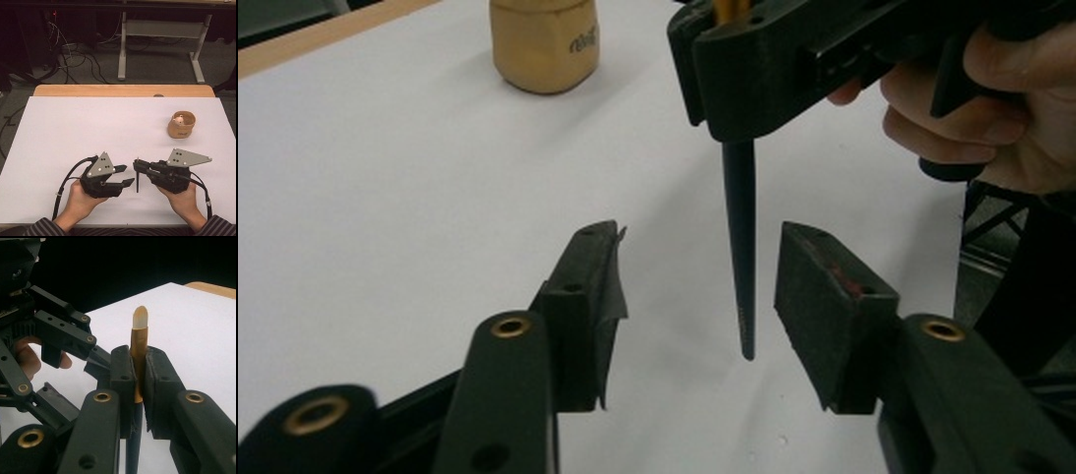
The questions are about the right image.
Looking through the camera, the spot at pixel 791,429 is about 17.7 cm away.
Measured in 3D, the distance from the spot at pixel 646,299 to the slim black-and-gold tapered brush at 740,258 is 10.9 cm.
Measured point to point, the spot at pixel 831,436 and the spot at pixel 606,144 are 21.6 cm apart.
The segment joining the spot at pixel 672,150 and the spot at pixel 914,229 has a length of 16.0 cm.
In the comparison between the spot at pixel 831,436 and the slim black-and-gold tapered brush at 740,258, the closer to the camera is the slim black-and-gold tapered brush at 740,258.
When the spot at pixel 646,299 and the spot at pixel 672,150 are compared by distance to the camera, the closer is the spot at pixel 646,299.
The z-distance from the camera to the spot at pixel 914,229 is 25.9 cm.
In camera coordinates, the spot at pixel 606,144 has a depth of 29.5 cm.
